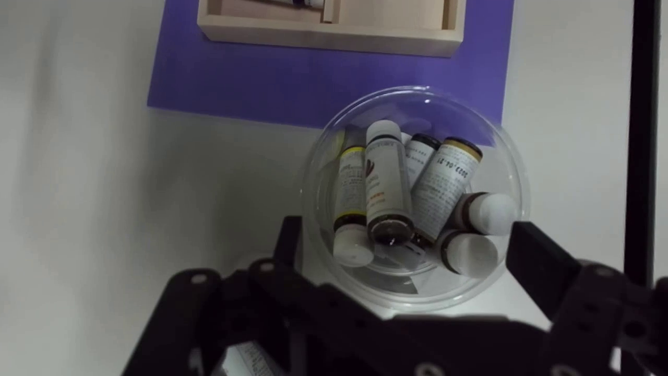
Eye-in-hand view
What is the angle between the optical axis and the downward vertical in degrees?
6
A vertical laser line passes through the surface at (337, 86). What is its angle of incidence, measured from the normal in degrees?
0
